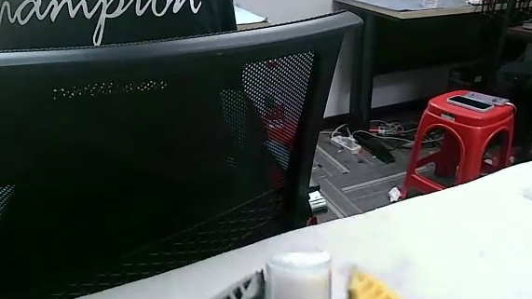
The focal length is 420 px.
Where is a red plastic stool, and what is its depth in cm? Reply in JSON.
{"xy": [471, 128], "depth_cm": 143.1}
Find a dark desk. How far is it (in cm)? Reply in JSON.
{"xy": [409, 3], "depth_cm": 176.4}
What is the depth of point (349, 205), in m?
1.675
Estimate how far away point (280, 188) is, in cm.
63.5
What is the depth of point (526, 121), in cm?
162.2
